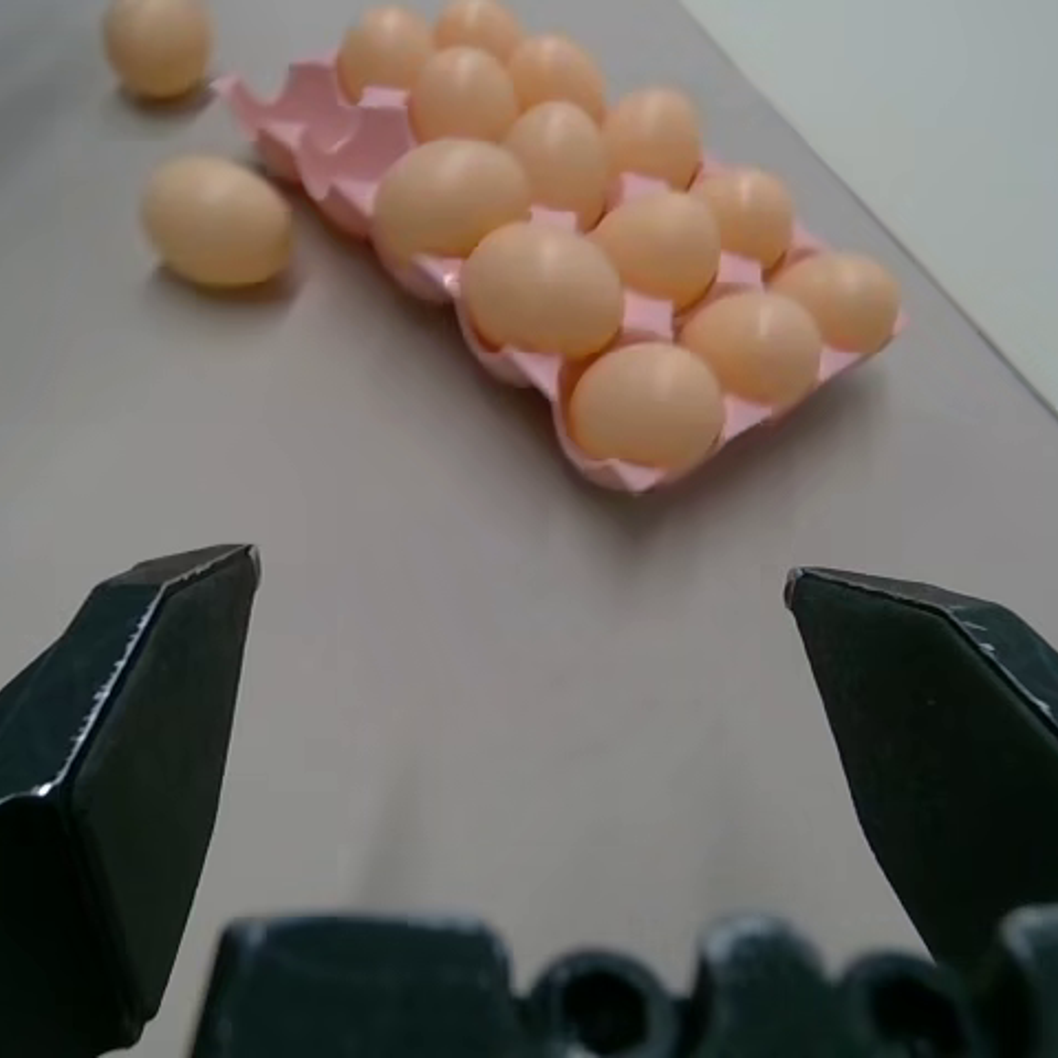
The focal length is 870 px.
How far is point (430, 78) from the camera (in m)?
0.313
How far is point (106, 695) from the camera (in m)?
0.063
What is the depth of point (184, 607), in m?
0.077
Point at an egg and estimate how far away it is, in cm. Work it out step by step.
Pixel: (217, 221)
Endpoints: (144, 222), (289, 222)
Apparent size = 289 - 144 = 145 px
Actual size: about 4.5 cm
Distance = focal length * actual size / apparent size = 870 * 4.5 / 145 = 27.0 cm
